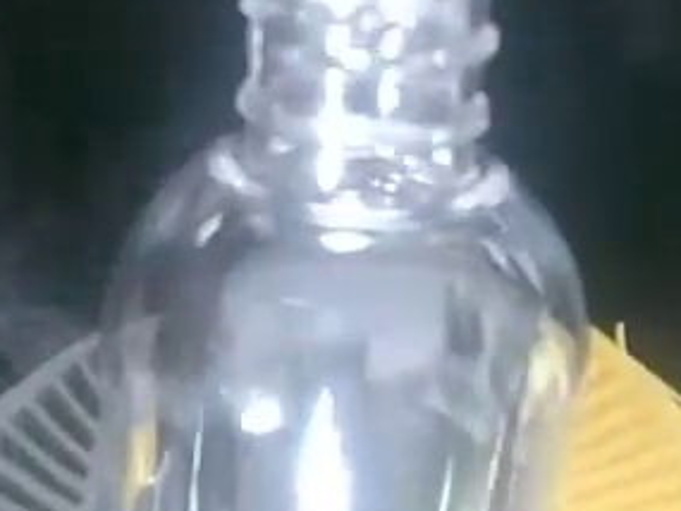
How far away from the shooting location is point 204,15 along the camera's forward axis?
0.341 feet

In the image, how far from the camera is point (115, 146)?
0.365 feet

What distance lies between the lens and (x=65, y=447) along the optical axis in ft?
0.34

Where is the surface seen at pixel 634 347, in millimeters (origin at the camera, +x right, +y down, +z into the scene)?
(35, 11, 129)

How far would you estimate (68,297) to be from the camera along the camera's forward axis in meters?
0.12

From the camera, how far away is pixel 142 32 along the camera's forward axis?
105 mm

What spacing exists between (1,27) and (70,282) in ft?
0.10

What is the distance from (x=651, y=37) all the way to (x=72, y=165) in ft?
0.20

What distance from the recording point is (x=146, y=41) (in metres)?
0.10

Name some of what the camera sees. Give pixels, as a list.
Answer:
- bottle (345, 230)

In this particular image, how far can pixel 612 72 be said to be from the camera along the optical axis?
0.11 m

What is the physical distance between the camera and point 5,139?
0.11 m

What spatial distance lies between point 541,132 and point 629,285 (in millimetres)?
23

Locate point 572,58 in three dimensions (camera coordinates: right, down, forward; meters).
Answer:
(0.023, -0.020, 0.108)
